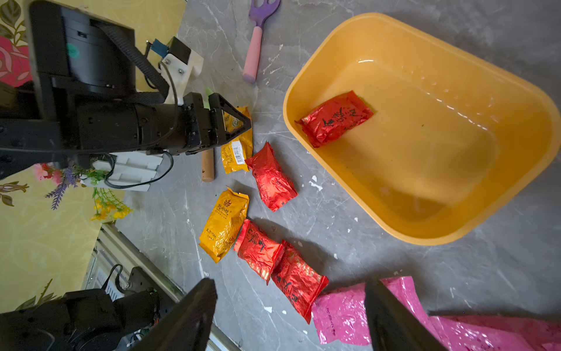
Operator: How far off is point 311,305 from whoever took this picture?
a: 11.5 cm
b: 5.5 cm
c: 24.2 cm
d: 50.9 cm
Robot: c: 24.2 cm
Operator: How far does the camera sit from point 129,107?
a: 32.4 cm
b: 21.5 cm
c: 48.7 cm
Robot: b: 21.5 cm
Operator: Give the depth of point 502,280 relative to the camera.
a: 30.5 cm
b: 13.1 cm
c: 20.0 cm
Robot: c: 20.0 cm
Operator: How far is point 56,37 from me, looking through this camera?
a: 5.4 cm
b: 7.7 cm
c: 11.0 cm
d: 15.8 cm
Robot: d: 15.8 cm
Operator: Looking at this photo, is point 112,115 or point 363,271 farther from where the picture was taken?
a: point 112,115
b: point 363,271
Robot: b: point 363,271
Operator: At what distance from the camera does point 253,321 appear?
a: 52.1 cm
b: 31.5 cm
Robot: b: 31.5 cm
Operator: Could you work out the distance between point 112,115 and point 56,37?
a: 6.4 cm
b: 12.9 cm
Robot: a: 6.4 cm
